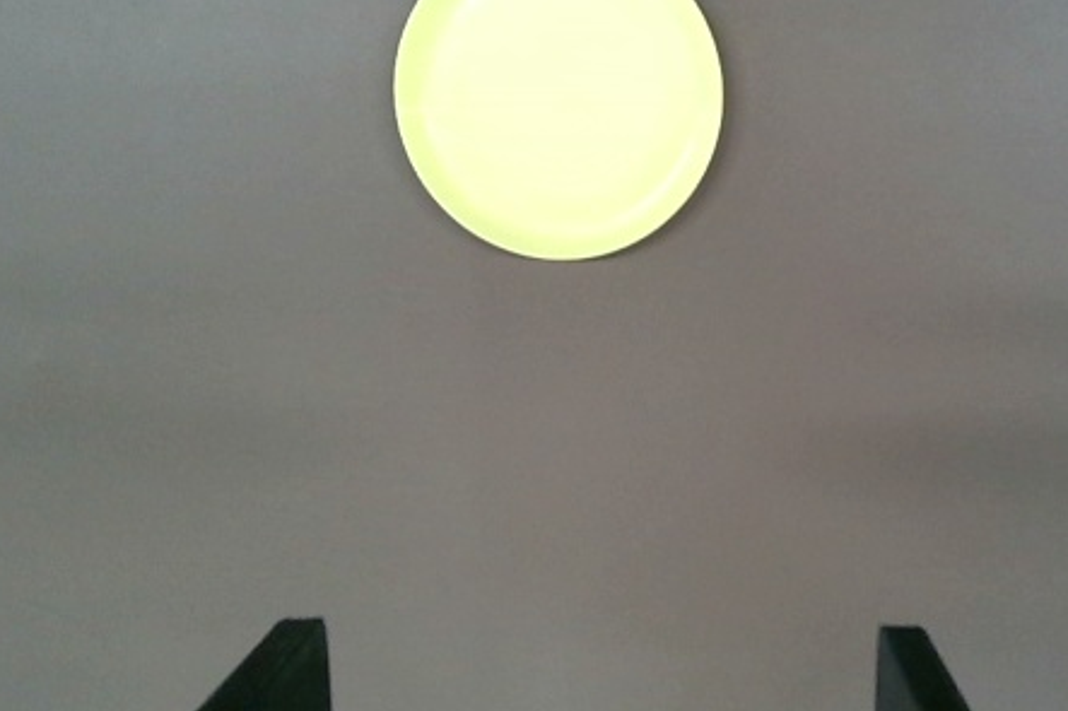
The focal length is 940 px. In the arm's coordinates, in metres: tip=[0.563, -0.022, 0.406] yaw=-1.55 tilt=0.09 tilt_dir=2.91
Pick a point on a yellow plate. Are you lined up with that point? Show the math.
Yellow plate: pixel (558, 71)
Spot straight below the gripper: (664, 273)
Error right in the picture ≈ -0.059 m
Error up in the picture ≈ 0.120 m
Picture right, in the arm's axes = (cos(yaw), sin(yaw)) = (cos(-1.55), sin(-1.55)) = (0.021, -1.000)
Picture up, in the arm's axes = (-sin(yaw), cos(yaw)) = (1.000, 0.021)
Move = error right × picture right + error up × picture up = -0.059 × (0.021, -1.000) + 0.120 × (1.000, 0.021) = (0.119, 0.062) m
New position = tip + move = (0.563, -0.022) + (0.119, 0.062) = (0.682, 0.040) m
Distance to move = √(0.119² + 0.062²) = 0.134 m
Lined up (within 0.02 m)? 0.134 ≥ 0.02, so no
